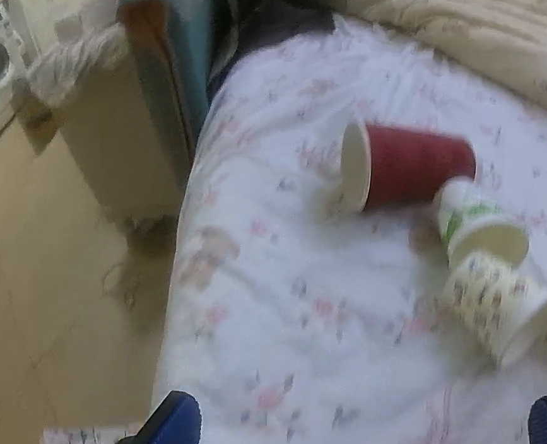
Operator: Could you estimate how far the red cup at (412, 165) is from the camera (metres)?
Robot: Around 0.331 m
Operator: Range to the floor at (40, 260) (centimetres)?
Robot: Around 113.5 cm
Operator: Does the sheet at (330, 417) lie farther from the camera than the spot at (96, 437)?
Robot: No
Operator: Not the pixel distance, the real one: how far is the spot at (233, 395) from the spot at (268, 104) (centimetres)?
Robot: Around 37.2 cm
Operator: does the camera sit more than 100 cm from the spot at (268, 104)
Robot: No
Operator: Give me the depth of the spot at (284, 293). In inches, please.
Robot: Around 12.3 in
